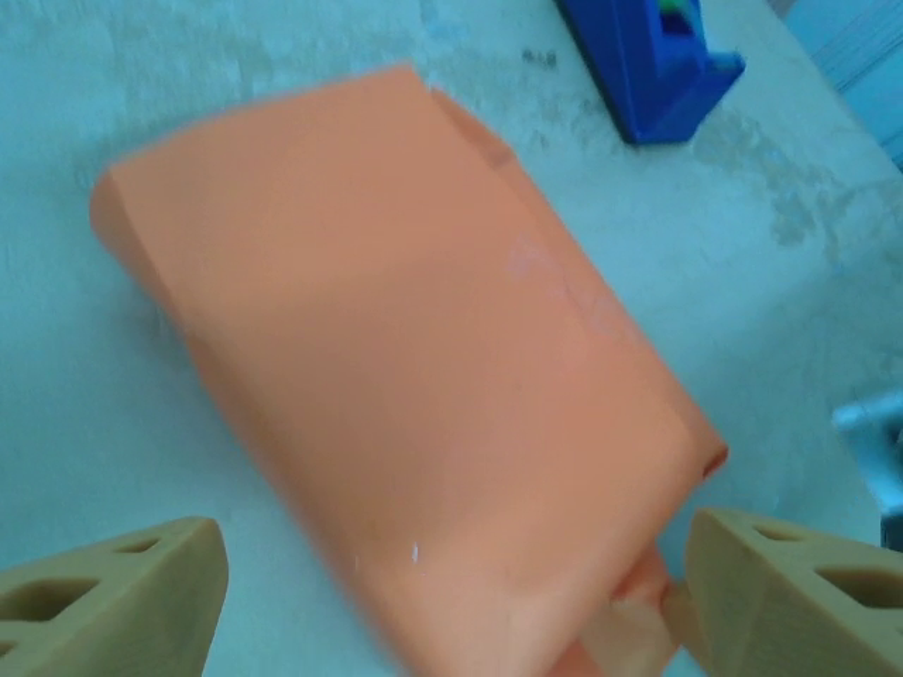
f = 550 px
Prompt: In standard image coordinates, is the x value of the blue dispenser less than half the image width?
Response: No

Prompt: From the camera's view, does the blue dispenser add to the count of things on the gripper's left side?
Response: No

